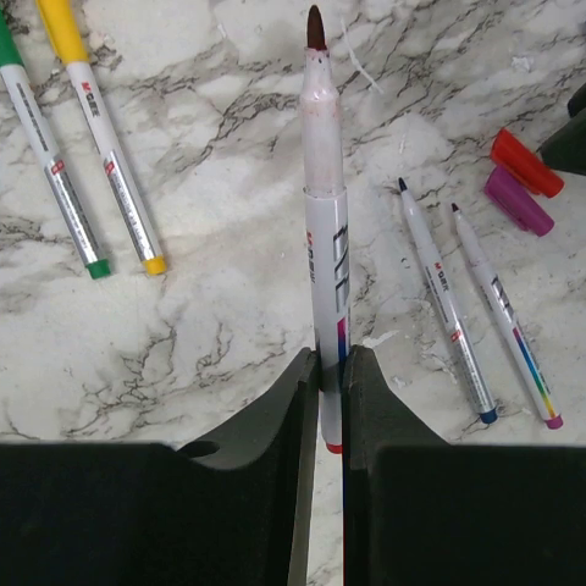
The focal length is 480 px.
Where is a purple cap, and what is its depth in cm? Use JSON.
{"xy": [506, 192], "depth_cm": 23.5}
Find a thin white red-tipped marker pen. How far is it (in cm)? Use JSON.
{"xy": [321, 110], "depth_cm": 9.7}
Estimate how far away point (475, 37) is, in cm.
23.4
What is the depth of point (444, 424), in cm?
25.9
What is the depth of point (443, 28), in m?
0.23
